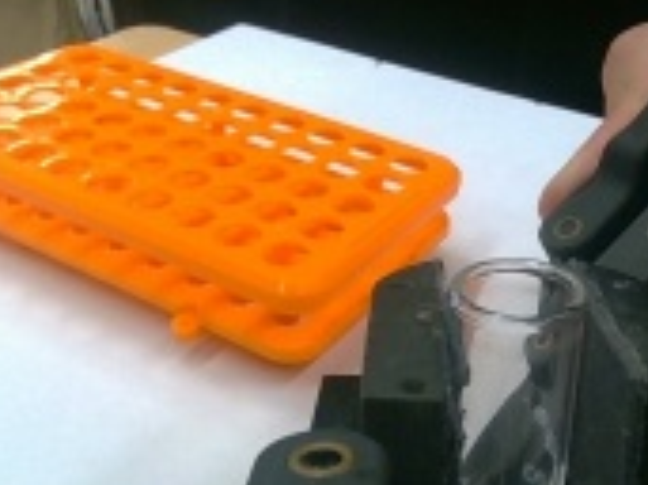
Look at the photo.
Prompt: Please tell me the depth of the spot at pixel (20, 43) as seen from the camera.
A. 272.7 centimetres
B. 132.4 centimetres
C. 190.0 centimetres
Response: C

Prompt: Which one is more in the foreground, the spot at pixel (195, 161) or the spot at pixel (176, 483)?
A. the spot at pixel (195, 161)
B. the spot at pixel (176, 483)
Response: B

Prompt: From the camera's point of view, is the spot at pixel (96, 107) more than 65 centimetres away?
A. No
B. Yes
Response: A

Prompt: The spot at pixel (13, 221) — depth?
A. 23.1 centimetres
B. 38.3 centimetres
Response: B

